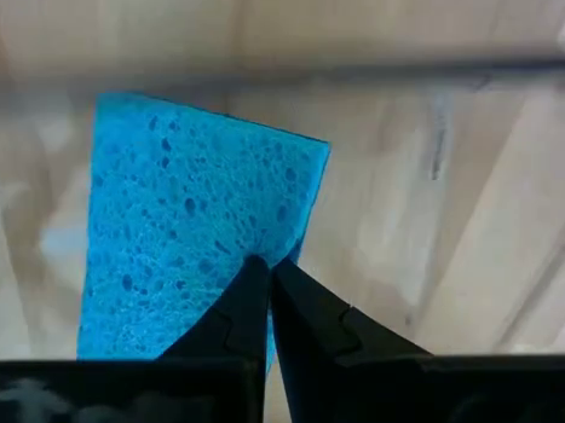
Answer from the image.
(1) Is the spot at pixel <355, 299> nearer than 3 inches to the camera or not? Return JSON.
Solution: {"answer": false}
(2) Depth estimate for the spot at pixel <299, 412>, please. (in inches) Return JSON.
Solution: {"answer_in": 3.1}
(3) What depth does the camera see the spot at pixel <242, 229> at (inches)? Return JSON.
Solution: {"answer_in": 4.1}
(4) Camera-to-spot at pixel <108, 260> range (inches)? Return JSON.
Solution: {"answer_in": 4.2}
